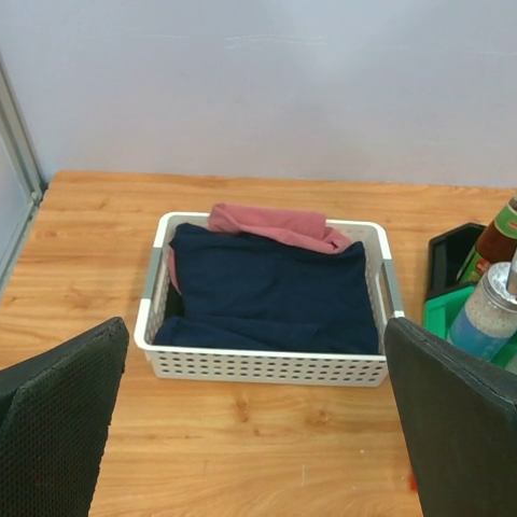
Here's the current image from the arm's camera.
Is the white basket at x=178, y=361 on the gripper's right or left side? left
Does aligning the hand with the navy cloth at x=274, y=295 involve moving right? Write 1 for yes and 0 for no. 1
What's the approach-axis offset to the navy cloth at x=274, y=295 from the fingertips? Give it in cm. 25.4
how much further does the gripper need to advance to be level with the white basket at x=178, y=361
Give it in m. 0.160
